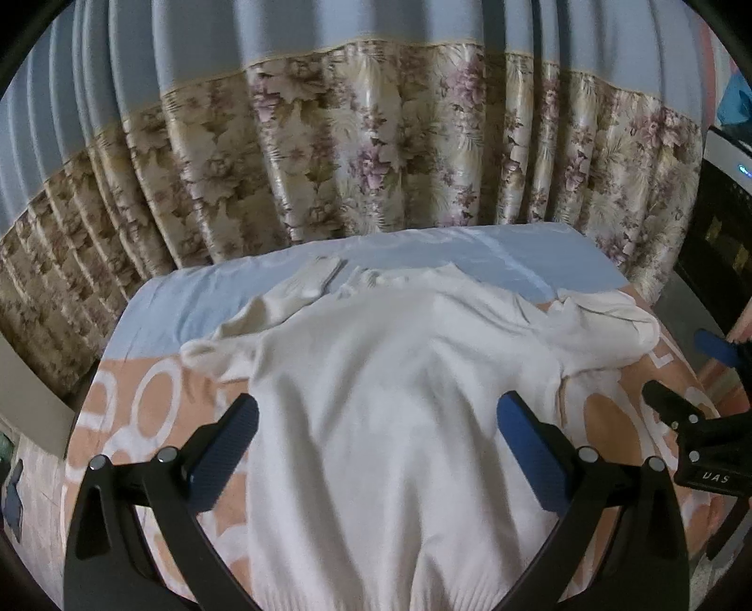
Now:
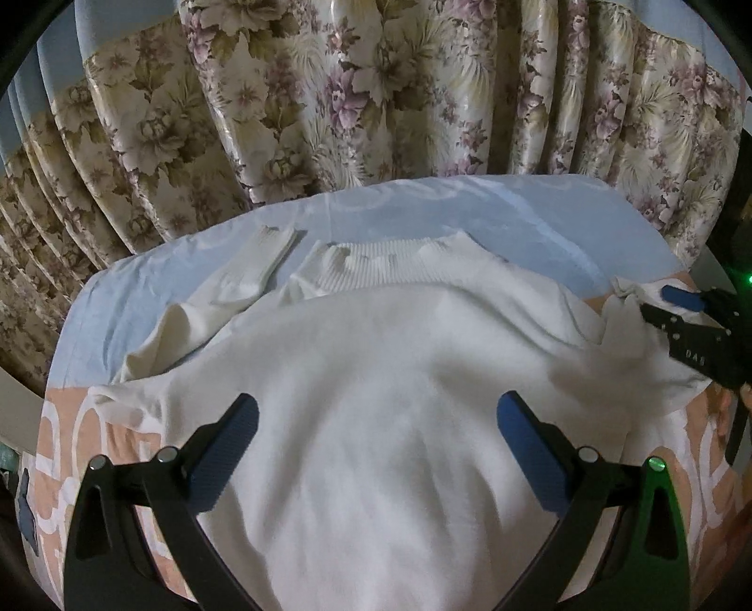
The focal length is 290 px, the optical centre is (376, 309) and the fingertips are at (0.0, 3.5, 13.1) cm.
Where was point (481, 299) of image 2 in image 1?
[462, 301]
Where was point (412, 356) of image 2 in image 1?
[418, 334]
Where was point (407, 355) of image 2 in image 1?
[415, 333]
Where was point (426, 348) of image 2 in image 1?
[427, 329]
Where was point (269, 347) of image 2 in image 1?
[328, 324]
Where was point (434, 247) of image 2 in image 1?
[433, 272]
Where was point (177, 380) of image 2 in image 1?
[271, 335]
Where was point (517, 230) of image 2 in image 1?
[490, 262]
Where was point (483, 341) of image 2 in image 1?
[464, 325]
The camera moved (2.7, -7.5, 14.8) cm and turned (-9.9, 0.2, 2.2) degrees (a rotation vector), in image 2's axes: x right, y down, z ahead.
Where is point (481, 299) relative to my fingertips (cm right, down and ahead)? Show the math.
Same point in image 1: (462, 301)
Lens distortion: small
With the camera's turn undone = (462, 301) rotated by (9.9, -0.2, -2.2) degrees = (461, 247)
Parallax in y = 247 - 299 = -52 px
Pixels from centre = 247 - 309 = -62 px
Depth = (focal length * move down - pixels from centre * move ahead) / parallax = (290 * (-7.5) - (-62) * 14.8) / (-52) = (-2175 - (-917.6)) / (-52) = -1257.4 / (-52) = 24.2 cm
Right of the camera: about 9.3 cm
Down from the camera: about -0.9 cm
Offset = (right, down, depth) - fingertips = (9.3, -0.9, 24.2) - (0.0, 3.5, 13.1) = (9.3, -4.4, 11.1) cm
Between the fingers? no
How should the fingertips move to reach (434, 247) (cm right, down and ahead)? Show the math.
Same point in image 1: (433, 272)
Lens distortion: small
With the camera's turn undone = (433, 272) rotated by (9.9, -0.2, -2.2) degrees = (432, 217)
Parallax in y = 217 - 247 = -30 px
Pixels from centre = 217 - 309 = -92 px
Depth = (focal length * move down - pixels from centre * move ahead) / parallax = (290 * (-7.5) - (-92) * 14.8) / (-30) = (-2175 - (-1361.6)) / (-30) = -813.4 / (-30) = 27.1 cm
Right of the camera: about 5.7 cm
Down from the camera: about -6.0 cm
Offset = (right, down, depth) - fingertips = (5.7, -6.0, 27.1) - (0.0, 3.5, 13.1) = (5.7, -9.5, 14.0) cm
Between the fingers? no
